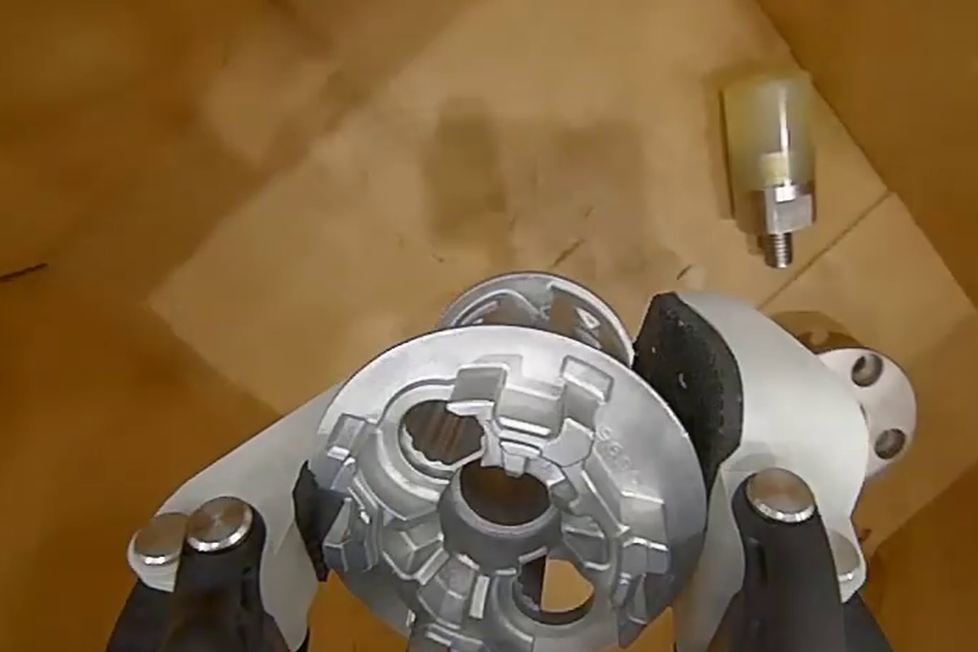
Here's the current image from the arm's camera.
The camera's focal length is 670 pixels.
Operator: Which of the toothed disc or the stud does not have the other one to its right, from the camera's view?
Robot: the stud
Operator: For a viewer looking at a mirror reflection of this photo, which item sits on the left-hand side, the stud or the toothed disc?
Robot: the stud
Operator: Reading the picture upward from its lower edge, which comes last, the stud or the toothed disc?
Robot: the stud
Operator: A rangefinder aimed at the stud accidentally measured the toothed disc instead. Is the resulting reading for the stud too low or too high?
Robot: too low
